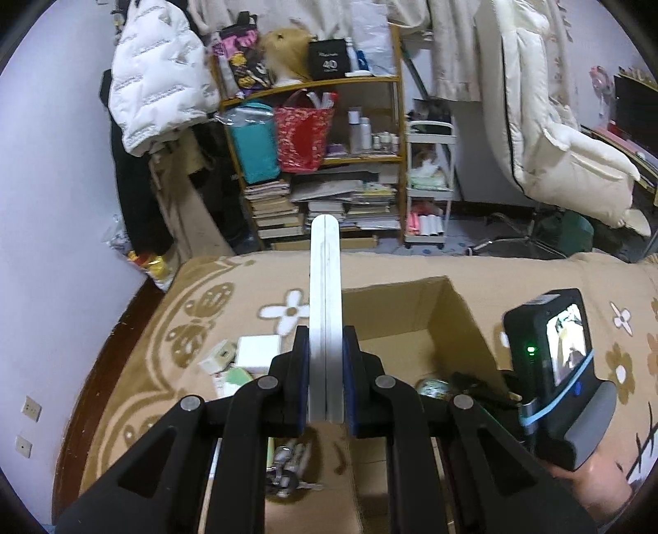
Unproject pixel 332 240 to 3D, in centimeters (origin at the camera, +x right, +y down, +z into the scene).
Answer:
(0.4, -1.4, 13.0)

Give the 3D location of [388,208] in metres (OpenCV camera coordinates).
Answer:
(0.284, -0.267, 1.102)

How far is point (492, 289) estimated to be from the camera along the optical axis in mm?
384

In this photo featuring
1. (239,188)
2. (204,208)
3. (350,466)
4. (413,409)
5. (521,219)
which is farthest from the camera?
(521,219)

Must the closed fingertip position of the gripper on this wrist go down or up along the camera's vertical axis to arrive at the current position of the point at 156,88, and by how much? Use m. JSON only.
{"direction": "up", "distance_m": 0.575}

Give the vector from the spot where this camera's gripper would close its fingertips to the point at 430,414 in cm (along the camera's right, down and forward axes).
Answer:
(3.3, 1.1, -6.6)

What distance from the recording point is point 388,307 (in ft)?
0.963

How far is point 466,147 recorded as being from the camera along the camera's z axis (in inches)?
40.92

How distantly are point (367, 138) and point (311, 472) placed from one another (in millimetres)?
1095

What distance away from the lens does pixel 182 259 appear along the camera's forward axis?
1.049 m

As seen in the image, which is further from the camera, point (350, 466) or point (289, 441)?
point (289, 441)

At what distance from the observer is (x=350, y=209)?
1.125 metres

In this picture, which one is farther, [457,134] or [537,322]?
[457,134]

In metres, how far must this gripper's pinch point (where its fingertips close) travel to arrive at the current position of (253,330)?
0.287

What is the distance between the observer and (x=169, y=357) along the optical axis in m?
0.370

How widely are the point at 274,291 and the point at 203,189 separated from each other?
83.6cm

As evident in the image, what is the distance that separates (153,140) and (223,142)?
42.4cm

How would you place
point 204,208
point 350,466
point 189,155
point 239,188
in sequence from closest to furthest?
point 350,466, point 189,155, point 204,208, point 239,188

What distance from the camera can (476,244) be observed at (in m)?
1.078

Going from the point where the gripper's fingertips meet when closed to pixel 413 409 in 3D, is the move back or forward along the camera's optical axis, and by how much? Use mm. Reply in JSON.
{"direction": "back", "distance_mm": 69}

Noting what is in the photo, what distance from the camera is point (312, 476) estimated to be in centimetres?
21.8

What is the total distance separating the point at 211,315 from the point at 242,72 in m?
0.864

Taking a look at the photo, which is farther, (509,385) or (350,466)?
(350,466)

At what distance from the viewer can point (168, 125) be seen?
54.7 centimetres

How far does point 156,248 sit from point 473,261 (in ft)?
3.699

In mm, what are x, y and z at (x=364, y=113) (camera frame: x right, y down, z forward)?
(176, -695, 982)

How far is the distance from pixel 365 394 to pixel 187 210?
1.117 m
